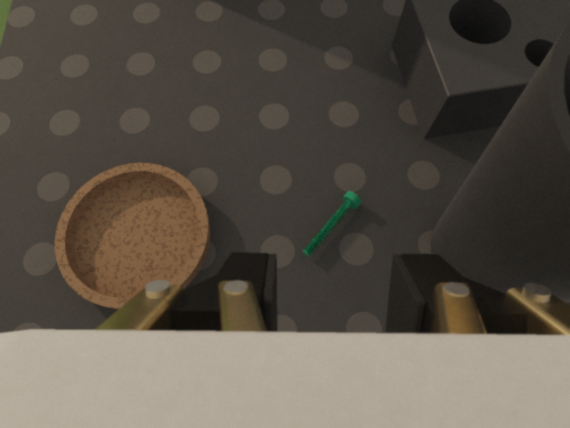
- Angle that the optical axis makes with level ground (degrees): 70°
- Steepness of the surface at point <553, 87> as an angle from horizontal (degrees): 1°
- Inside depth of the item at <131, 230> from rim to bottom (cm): 0.7 centimetres
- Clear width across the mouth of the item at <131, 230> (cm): 5.4 centimetres
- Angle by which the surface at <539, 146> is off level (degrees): 85°
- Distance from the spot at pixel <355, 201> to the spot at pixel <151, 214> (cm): 8.8 centimetres
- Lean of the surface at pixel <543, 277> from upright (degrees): 5°
